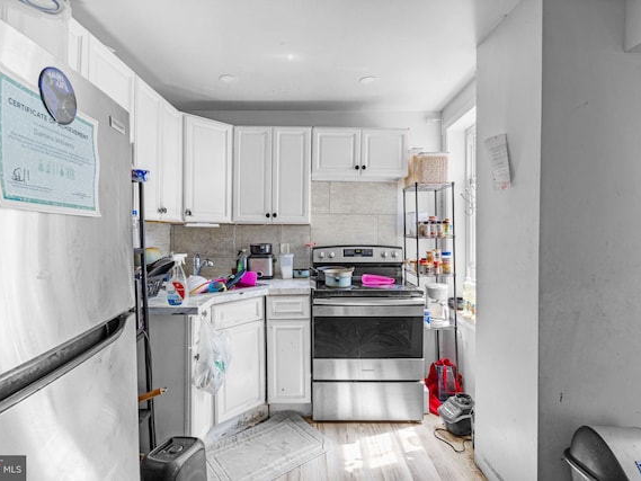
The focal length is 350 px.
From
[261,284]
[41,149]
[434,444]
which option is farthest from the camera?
[261,284]

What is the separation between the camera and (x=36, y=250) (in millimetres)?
505

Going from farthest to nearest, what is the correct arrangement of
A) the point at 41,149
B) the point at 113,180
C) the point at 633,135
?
the point at 633,135 → the point at 113,180 → the point at 41,149

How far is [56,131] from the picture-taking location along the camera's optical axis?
21.9 inches

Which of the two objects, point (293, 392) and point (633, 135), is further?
point (293, 392)

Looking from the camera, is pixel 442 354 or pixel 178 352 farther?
pixel 442 354

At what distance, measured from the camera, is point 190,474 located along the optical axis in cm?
135

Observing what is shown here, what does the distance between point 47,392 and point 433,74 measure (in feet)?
8.68

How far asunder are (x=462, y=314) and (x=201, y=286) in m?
1.92

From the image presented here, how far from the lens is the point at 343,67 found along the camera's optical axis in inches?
90.7

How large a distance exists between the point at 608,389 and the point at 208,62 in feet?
8.84

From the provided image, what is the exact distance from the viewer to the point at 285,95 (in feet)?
9.09

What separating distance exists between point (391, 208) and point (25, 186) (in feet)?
9.52

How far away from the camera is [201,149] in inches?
104

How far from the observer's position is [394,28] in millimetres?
1874

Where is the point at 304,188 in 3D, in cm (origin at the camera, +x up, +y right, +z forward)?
(43, -13, 288)

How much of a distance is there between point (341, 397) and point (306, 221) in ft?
4.44

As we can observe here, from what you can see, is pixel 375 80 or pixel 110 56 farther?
pixel 375 80

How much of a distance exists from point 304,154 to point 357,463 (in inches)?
86.4

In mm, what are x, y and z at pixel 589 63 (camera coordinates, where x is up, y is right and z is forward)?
(717, 1088, 1457)

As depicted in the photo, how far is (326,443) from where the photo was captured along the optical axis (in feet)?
7.25

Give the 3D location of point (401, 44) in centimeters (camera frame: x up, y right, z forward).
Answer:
(113, 46, 204)

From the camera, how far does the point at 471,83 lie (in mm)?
2561
